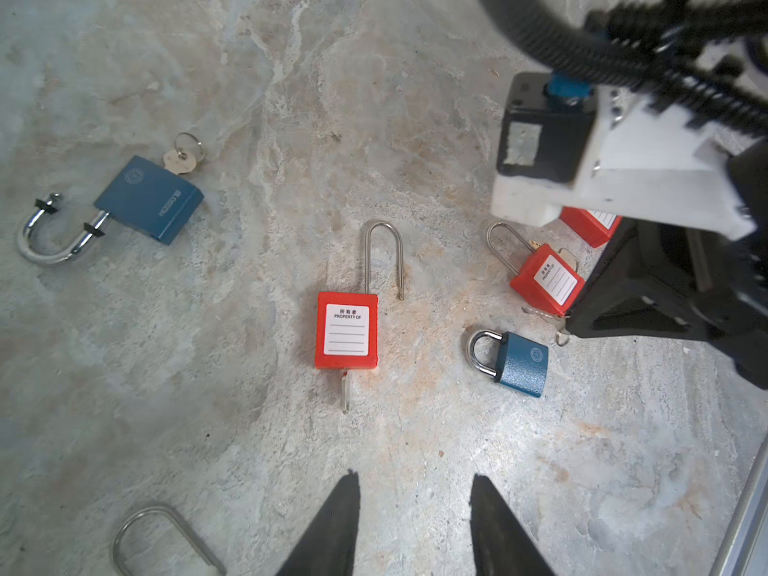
Suppose the small blue padlock seen at (522, 363) gets flicked horizontally so it crosses the whole picture before leaving. Does it go left or right?

Left

Would the left arm have the shorter reach to the red padlock seen at (547, 282), if arms stood at the photo's left and right edges?

No

Nudging the red padlock seen at (547, 282) so it sits nearer the image's vertical centre line means moving it which way, left or right?

Left

